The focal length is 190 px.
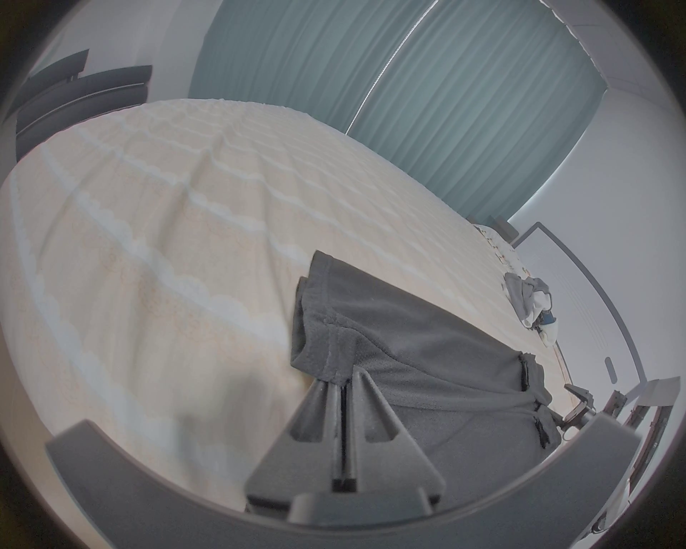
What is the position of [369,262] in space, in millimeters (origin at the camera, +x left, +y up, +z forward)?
(-31, 14, 204)

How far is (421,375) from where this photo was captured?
0.435ft

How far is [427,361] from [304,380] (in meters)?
0.108

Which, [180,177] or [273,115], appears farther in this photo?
[273,115]

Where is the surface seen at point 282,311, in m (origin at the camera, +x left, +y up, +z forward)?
(0.040, -0.024, 0.120)

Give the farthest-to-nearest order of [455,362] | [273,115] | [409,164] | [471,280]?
[409,164] → [273,115] → [471,280] → [455,362]

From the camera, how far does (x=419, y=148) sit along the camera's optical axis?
4.020 ft

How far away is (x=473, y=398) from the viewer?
0.472 ft

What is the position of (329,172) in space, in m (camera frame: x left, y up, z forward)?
(0.023, 0.196, 0.328)

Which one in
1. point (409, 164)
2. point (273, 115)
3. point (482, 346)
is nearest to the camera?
point (482, 346)

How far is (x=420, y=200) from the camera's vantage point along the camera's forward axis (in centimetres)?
64.2

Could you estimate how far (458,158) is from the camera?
1208mm

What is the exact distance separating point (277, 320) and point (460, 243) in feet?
1.992

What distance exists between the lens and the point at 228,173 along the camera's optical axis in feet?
0.581

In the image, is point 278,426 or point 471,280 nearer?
point 278,426

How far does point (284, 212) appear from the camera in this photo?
0.185m

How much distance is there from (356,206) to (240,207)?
17.8 centimetres

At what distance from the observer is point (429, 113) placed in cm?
102.8

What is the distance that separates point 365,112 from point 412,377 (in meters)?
1.635

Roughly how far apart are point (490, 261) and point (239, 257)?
93.3 cm

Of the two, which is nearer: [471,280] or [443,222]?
[471,280]

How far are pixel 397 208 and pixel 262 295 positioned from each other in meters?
0.360

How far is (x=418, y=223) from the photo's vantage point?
15.88 inches
